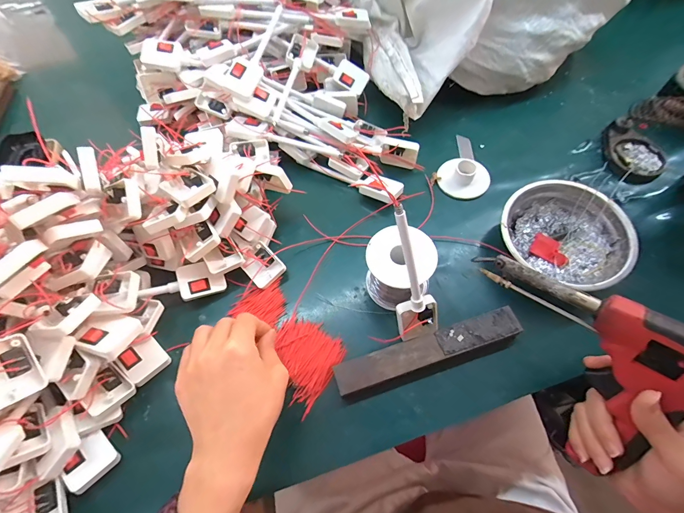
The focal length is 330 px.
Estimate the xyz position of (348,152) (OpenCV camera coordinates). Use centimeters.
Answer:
(0.8, -14.0, 44.2)

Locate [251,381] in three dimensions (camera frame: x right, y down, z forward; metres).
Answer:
(-0.066, 0.091, 0.239)

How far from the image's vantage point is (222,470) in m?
0.221

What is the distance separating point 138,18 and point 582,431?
0.716 meters

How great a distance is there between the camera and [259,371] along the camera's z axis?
0.245 meters

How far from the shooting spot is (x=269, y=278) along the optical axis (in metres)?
0.364

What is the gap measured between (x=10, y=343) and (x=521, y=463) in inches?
22.68

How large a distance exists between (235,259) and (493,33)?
0.462m

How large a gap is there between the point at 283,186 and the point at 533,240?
0.938 feet

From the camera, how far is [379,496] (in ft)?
1.404

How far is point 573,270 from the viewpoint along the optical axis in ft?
1.146

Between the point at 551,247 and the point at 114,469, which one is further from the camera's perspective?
the point at 551,247

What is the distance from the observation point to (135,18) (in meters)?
0.460

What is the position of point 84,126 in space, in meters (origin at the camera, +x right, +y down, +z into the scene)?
(-0.593, -0.300, 0.757)

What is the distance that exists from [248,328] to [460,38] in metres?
0.432

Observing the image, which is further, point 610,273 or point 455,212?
point 455,212

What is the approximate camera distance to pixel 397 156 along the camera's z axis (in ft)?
1.413

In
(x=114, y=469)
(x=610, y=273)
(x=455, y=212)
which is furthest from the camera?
(x=455, y=212)

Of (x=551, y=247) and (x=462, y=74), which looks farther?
(x=462, y=74)

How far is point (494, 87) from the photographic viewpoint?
49.5 centimetres

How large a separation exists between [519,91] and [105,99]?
87.1cm

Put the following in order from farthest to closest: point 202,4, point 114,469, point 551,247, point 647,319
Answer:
point 202,4 > point 551,247 > point 114,469 > point 647,319

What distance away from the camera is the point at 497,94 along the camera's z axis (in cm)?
50.3
